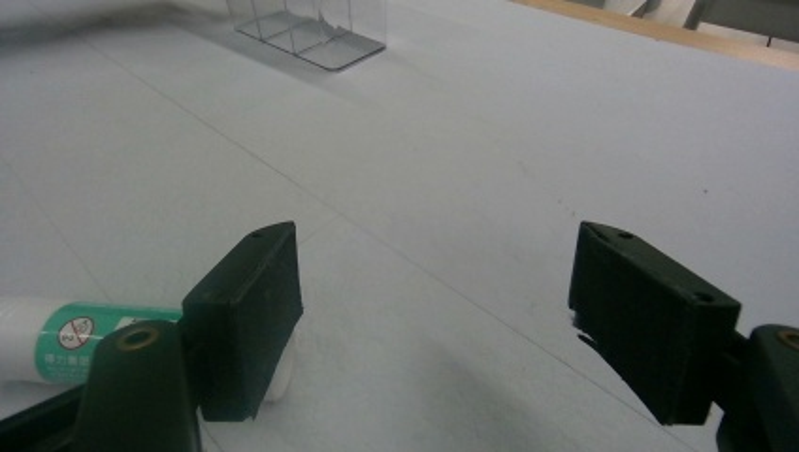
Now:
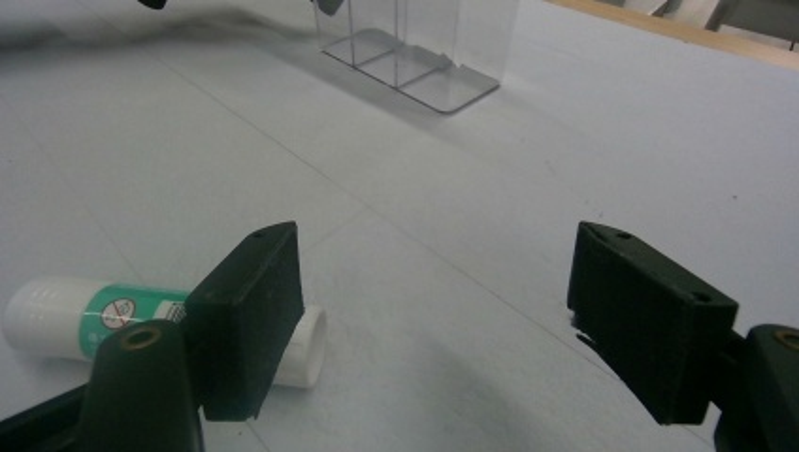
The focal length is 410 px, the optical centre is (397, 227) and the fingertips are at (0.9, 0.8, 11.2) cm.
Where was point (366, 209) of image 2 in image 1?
[338, 217]
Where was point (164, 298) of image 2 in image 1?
[124, 315]
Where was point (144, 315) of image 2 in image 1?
[103, 332]
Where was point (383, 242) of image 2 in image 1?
[354, 249]
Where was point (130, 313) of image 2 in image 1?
[89, 331]
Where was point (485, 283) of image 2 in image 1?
[457, 287]
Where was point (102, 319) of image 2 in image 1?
[59, 338]
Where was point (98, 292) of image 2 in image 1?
[57, 311]
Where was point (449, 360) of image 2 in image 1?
[419, 367]
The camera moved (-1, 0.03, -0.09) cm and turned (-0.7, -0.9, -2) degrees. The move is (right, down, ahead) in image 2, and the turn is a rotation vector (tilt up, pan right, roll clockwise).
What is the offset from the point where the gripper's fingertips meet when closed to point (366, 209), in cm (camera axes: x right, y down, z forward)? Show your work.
Match in image 1: (338, 217)
Lens distortion: small
With the camera's turn undone = (338, 217) rotated by (0.7, 0.9, 2) degrees = (345, 210)
Disparity in x = 345 - 366 = -21 px
Pixels from centre = 345 - 397 = -52 px
Depth = (focal length * move right - pixels from centre * move ahead) / disparity = (410 * (-1) - (-52) * (-0.09)) / (-21) = (-410 - 4.68) / (-21) = -414.68 / (-21) = 19.7 cm
Right of the camera = (x - centre x) * depth / focal length = (366 - 397) * 19.7 / 410 = -1.5 cm
Down from the camera = (y - centre y) * depth / focal length = (209 - 227) * 19.7 / 410 = -0.9 cm
Offset = (right, down, depth) - fingertips = (-1.5, -0.9, 19.7) - (0.9, 0.8, 11.2) = (-2.4, -1.7, 8.5) cm
Between the fingers? no
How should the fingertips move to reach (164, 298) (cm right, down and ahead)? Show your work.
Match in image 1: (124, 315)
Lens distortion: small
With the camera's turn undone = (124, 315) rotated by (0.7, 0.9, 2) degrees = (131, 300)
Disparity in x = 131 - 164 = -33 px
Pixels from centre = 131 - 397 = -266 px
Depth = (focal length * move right - pixels from centre * move ahead) / disparity = (410 * (-1) - (-266) * (-0.09)) / (-33) = (-410 - 23.94) / (-33) = -433.94 / (-33) = 13.1 cm
Right of the camera = (x - centre x) * depth / focal length = (164 - 397) * 13.1 / 410 = -7.4 cm
Down from the camera = (y - centre y) * depth / focal length = (298 - 227) * 13.1 / 410 = 2.3 cm
Offset = (right, down, depth) - fingertips = (-7.4, 2.3, 13.1) - (0.9, 0.8, 11.2) = (-8.3, 1.5, 1.9) cm
Between the fingers? no
